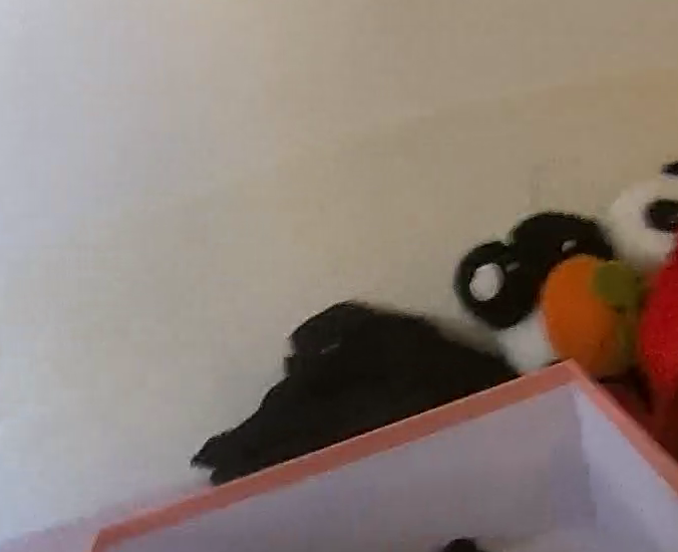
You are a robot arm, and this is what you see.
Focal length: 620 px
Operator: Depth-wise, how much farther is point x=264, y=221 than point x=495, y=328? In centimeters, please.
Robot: 11.6cm
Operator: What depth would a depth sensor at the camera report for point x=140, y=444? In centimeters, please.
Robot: 80.0cm
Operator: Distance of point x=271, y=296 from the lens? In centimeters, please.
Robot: 73.6cm
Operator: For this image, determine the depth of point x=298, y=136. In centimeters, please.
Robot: 69.2cm
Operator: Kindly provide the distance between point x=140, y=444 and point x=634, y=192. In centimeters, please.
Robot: 68.5cm
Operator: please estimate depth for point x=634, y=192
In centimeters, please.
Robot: 56.2cm
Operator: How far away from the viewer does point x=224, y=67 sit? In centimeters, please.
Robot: 68.1cm
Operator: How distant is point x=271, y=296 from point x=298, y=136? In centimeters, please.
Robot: 19.0cm
